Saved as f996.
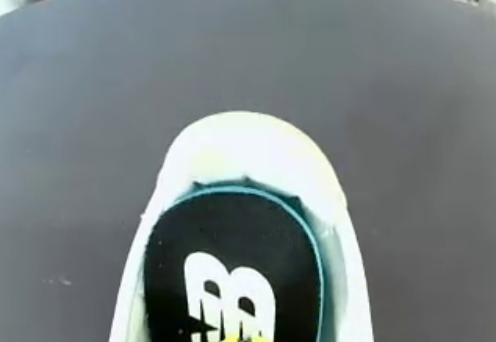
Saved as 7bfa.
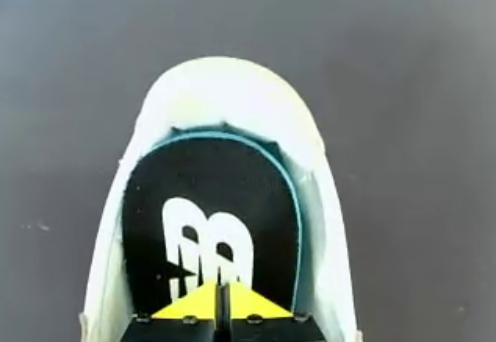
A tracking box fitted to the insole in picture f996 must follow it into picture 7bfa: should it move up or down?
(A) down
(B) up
B
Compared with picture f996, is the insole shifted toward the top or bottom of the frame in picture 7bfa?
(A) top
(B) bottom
A
